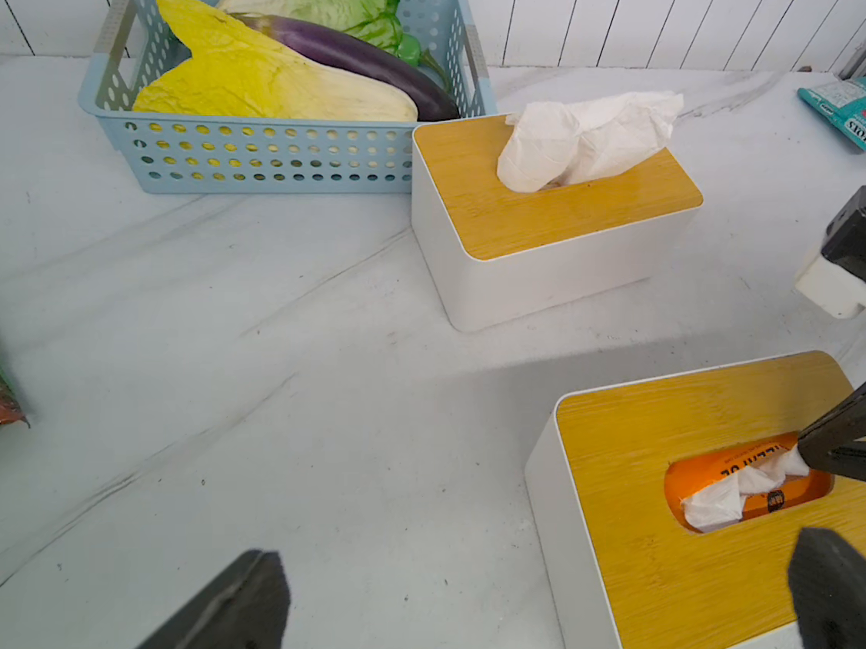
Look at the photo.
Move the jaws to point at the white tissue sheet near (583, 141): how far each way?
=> 0.051 m right, 0.004 m up
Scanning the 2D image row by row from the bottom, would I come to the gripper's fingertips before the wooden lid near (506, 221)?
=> yes
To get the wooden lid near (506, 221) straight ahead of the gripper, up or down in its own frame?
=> down
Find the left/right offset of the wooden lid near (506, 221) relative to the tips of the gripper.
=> 0.001 m left
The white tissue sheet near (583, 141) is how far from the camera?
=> 0.353 m
